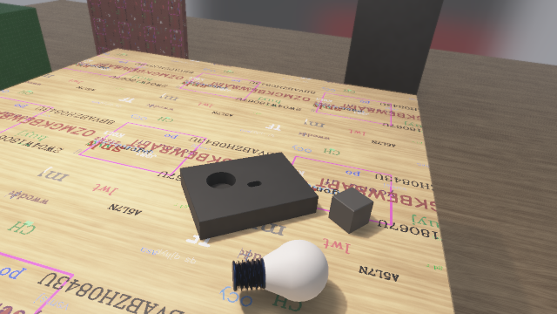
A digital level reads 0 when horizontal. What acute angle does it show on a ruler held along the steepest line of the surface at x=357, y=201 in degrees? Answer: 0
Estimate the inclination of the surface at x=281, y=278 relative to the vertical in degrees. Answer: 28
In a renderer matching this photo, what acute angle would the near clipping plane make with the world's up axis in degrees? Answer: 31
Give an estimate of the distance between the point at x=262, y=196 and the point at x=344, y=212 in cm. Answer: 9.1
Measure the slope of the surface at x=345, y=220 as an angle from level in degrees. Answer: 90
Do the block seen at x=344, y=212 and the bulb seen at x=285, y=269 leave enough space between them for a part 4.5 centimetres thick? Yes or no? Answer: Yes.
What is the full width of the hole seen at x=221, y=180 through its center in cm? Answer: 3.4
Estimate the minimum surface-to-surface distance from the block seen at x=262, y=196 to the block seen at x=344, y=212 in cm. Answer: 1.5
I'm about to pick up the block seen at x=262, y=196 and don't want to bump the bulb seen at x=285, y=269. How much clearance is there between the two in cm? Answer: 6.3
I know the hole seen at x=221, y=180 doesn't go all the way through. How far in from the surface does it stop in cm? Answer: 1.7
